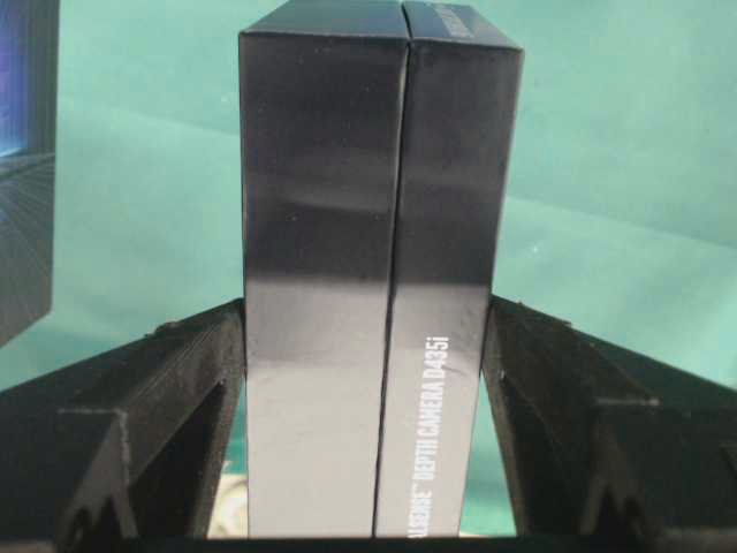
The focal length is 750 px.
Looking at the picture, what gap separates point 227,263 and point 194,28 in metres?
0.15

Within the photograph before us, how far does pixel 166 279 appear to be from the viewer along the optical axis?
50.0cm

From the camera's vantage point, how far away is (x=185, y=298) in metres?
0.50

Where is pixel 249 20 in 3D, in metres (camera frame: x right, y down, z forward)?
(-0.068, -0.158, 0.444)

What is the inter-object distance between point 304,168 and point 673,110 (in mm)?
379

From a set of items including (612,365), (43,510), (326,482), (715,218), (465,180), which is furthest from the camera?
(715,218)

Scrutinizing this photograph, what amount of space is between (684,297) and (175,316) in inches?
13.13

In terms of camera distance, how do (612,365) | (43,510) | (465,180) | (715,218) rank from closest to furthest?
(43,510)
(612,365)
(465,180)
(715,218)

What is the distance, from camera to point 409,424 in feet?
0.52

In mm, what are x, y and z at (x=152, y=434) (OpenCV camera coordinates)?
(-29, 20, 103)

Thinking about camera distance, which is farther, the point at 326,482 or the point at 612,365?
the point at 326,482

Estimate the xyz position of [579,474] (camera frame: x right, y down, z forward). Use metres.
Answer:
(0.029, 0.025, 0.100)

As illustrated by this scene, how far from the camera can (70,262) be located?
1.637ft

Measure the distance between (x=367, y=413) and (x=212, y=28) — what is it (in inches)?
13.95

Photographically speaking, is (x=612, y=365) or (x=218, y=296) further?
(x=218, y=296)

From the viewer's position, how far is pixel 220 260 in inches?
19.47

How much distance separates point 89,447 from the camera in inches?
3.35

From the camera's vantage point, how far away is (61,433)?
0.289 ft

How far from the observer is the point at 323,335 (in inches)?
5.68

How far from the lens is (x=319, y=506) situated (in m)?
0.17

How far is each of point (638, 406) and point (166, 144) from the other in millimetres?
423

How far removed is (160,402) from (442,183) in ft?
0.19

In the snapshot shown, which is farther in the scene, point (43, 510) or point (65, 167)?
point (65, 167)
